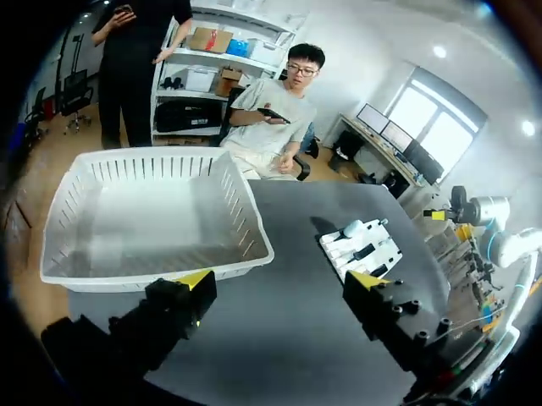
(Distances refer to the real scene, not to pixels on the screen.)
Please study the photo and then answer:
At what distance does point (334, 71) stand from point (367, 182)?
1.660 metres

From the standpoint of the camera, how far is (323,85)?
2047 mm

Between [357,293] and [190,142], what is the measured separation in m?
1.961

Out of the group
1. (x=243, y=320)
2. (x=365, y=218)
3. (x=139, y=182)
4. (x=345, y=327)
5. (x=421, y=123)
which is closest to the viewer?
(x=243, y=320)

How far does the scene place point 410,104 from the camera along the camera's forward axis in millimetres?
2043

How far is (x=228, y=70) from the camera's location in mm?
1190

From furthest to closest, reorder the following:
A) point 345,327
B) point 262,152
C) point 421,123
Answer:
1. point 421,123
2. point 262,152
3. point 345,327

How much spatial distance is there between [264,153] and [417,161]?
2.246 m

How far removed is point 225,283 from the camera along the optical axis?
237 mm

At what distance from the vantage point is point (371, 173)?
268.7 centimetres

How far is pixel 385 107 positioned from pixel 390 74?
2.234 ft

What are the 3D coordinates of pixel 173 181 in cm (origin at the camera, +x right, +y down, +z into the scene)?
(-21.9, -5.3, 32.0)

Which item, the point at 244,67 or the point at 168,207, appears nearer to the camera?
the point at 168,207

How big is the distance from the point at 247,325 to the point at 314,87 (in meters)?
2.664

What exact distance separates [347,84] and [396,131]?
3.370ft

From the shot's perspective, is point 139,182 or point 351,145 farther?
point 351,145

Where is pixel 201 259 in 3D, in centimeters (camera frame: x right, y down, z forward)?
(-11.9, 8.1, 25.1)

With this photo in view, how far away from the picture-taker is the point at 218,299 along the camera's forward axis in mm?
215

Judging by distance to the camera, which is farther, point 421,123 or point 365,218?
point 421,123

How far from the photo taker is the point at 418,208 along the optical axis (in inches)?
81.12

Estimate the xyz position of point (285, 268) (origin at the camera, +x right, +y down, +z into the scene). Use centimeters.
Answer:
(1.2, 10.7, 29.6)

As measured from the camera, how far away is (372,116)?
89.58 inches

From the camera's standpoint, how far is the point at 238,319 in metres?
0.206
